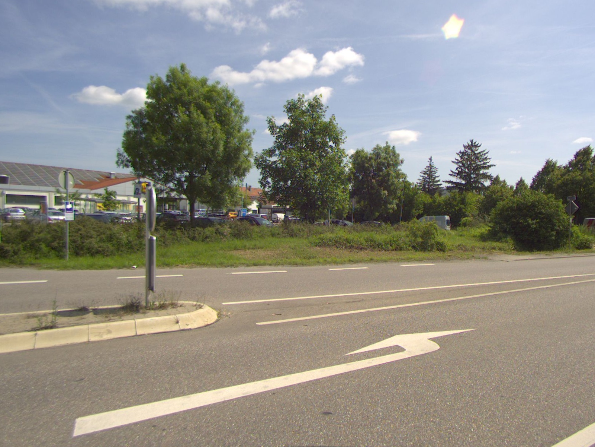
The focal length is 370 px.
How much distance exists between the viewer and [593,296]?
284 inches

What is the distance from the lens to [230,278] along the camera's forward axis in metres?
9.44

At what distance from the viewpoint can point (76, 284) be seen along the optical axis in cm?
835

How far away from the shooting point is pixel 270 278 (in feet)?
31.0

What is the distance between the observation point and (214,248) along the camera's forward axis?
15.3 metres

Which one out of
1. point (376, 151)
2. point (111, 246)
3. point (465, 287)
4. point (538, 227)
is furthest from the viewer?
point (376, 151)

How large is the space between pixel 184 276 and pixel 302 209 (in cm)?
1575

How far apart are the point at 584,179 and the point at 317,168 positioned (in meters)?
31.5

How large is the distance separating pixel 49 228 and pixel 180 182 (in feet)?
18.2

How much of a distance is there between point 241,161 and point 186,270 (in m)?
8.06

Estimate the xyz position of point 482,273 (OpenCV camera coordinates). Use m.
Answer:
(5.49, 1.43, 10.50)

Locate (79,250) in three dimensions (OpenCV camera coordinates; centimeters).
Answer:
(-744, 89, 1308)

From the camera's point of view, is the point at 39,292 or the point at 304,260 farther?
the point at 304,260

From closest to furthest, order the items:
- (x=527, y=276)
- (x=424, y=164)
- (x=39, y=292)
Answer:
(x=39, y=292) → (x=527, y=276) → (x=424, y=164)

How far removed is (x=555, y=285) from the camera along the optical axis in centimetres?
861

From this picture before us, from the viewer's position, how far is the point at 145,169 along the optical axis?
18.0 m

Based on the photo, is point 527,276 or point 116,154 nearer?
point 527,276

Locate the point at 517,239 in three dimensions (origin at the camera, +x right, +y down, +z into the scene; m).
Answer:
(16.96, 1.20, 27.07)

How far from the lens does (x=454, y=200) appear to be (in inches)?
2115

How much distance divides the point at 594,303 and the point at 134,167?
1838 cm

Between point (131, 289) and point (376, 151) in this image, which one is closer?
point (131, 289)

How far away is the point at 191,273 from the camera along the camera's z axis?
1041cm

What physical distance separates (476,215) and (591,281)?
3227 cm
